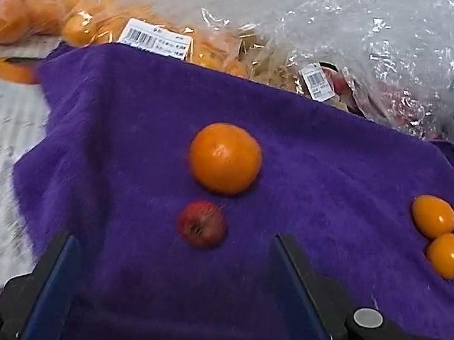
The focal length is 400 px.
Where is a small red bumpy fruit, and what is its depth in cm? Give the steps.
Position in the image: (200, 222)
Edges: (185, 206), (221, 242)
Span in the image = √((221 - 185)² + (242 - 206)²) = 51 px
Physical span ≈ 2.6 cm
Depth = focal length × physical span / span in the image = 400 × 2.6 / 51 = 20.4 cm
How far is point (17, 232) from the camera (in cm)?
17.8
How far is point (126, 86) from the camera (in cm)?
26.7
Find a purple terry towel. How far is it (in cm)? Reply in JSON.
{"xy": [218, 333], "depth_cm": 13.1}
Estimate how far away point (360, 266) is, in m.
0.223
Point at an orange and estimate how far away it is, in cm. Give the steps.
Position in the image: (225, 158)
Edges: (191, 142), (257, 175)
Span in the image = √((257 - 191)² + (175 - 142)²) = 74 px
Physical span ≈ 4.2 cm
Depth = focal length × physical span / span in the image = 400 × 4.2 / 74 = 22.7 cm
